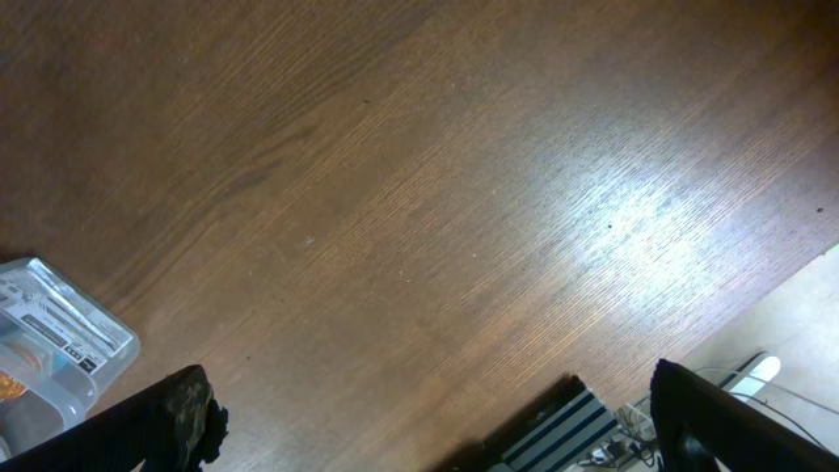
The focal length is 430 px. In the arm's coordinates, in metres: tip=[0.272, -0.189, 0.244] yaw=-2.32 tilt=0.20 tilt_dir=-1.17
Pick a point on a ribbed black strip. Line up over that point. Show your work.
Ribbed black strip: at (564, 417)
Going straight down, the gripper lands at: (391, 201)
Error right in the picture ≈ 0.156 m
Error up in the picture ≈ -0.200 m
Picture right, in the arm's axes = (cos(yaw), sin(yaw)) = (cos(-2.32), sin(-2.32)) = (-0.681, -0.732)
Picture up, in the arm's axes = (-sin(yaw), cos(yaw)) = (0.732, -0.681)
Move = error right * picture right + error up * picture up = 0.156 * (-0.681, -0.732) + (-0.200) * (0.732, -0.681) = (-0.253, 0.022) m
New position = tip + move = (0.272, -0.189) + (-0.253, 0.022) = (0.019, -0.167) m
Distance to move = sqrt((-0.253)^2 + 0.022^2) = 0.254 m
Already lined up (within 0.02 m)? 0.254 >= 0.02, so no
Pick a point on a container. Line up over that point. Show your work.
Container: at (68, 346)
Going straight down, the gripper lands at: (391, 201)
Error right in the picture ≈ -0.223 m
Error up in the picture ≈ -0.087 m
Picture right, in the arm's axes = (cos(yaw), sin(yaw)) = (cos(-2.32), sin(-2.32)) = (-0.681, -0.732)
Picture up, in the arm's axes = (-sin(yaw), cos(yaw)) = (0.732, -0.681)
Move = error right * picture right + error up * picture up = -0.223 * (-0.681, -0.732) + (-0.087) * (0.732, -0.681) = (0.088, 0.222) m
New position = tip + move = (0.272, -0.189) + (0.088, 0.222) = (0.360, 0.033) m
Distance to move = sqrt(0.088^2 + 0.222^2) = 0.239 m
Already lined up (within 0.02 m)? 0.239 >= 0.02, so no
